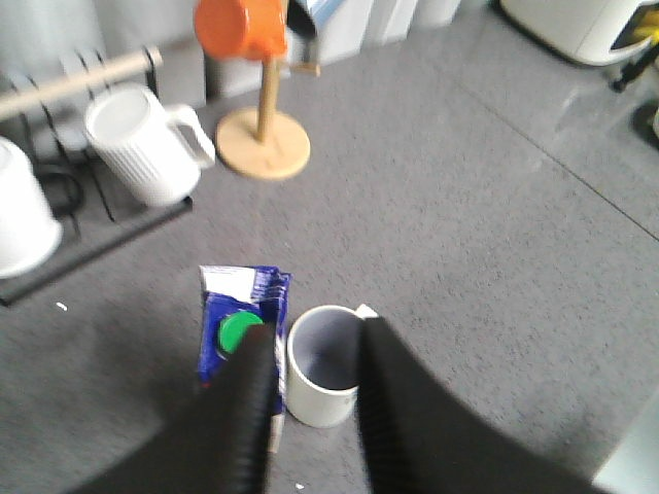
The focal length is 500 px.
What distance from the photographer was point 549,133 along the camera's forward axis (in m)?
0.845

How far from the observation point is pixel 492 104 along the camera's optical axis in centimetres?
86.4

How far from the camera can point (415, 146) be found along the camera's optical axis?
2.530ft

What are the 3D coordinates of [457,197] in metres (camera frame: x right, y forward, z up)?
(0.181, 0.718, 0.039)

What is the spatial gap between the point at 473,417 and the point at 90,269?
56.3 centimetres

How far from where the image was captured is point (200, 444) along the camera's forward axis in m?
0.071

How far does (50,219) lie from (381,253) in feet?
1.214

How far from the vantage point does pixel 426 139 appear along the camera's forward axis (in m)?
0.783

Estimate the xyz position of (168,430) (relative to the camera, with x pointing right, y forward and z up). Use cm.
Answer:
(-2.4, 7.5, -3.0)

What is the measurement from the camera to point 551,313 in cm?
61.4

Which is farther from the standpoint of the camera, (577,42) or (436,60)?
(577,42)

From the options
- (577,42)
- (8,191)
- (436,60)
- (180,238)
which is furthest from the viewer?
(577,42)

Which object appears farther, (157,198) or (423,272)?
(423,272)

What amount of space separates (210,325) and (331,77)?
59.8 cm

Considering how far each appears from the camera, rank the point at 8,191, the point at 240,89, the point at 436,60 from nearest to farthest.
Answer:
1. the point at 8,191
2. the point at 240,89
3. the point at 436,60

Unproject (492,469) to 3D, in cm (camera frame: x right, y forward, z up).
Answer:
(2.1, 6.5, -3.1)

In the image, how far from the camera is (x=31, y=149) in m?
0.490

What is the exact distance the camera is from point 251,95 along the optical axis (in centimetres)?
78.8

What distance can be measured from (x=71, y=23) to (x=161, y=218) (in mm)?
228

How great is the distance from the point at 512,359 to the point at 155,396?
0.381 meters

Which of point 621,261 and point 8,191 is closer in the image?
point 8,191

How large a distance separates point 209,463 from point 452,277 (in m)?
0.592

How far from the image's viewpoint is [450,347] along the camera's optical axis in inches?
22.51
